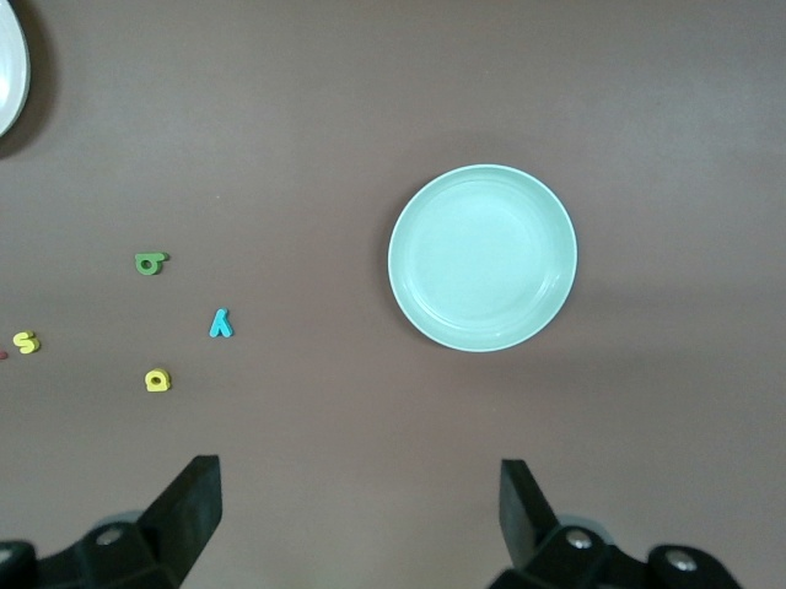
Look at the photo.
The green plate seen at (483, 258): nearer than 27 centimetres to the end effector's fingertips? (Y/N)

N

